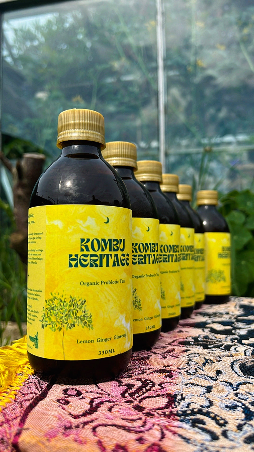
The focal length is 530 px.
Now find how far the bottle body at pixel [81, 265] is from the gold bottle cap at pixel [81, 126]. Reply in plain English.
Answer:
About 90 mm, straight-line.
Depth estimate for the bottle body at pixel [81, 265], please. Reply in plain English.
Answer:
About 317 mm.
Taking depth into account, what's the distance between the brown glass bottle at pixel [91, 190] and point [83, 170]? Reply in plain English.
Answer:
Around 14 mm.
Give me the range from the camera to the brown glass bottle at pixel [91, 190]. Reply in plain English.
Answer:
The brown glass bottle at pixel [91, 190] sits about 319 mm away.
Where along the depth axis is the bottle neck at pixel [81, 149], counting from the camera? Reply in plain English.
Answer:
Looks like 339 mm.
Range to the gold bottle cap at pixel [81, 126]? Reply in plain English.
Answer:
Approximately 338 mm.
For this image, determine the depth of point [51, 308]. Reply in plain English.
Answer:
About 319 mm.
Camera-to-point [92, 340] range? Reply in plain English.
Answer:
Looks like 316 mm.
